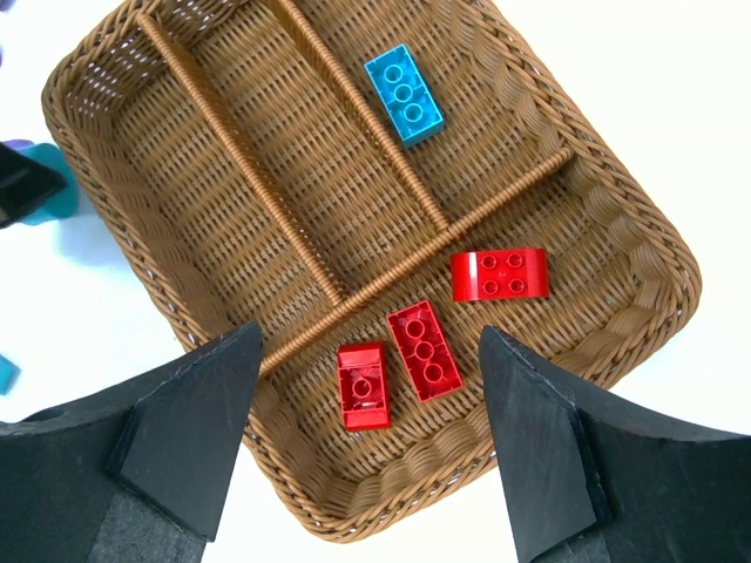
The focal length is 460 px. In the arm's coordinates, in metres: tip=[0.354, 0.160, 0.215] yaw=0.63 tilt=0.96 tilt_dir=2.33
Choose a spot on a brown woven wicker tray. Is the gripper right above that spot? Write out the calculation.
Brown woven wicker tray: at (657, 235)
Spot straight below the gripper: (427, 323)
Offset right in the image ~ 0.139 m
Offset up in the image ~ 0.052 m
Image right, in the arm's axes = (cos(yaw), sin(yaw)) = (cos(0.63), sin(0.63)) = (0.808, 0.589)
Image up, in the arm's axes = (-sin(yaw), cos(yaw)) = (-0.589, 0.808)
Move = offset right * image right + offset up * image up = 0.139 * (0.808, 0.589) + 0.052 * (-0.589, 0.808) = (0.082, 0.124) m
New position = tip + move = (0.354, 0.160) + (0.082, 0.124) = (0.436, 0.284) m
Distance to move = sqrt(0.082**2 + 0.124**2) = 0.149 m
Lined up (within 0.02 m)? 0.149 >= 0.02, so no
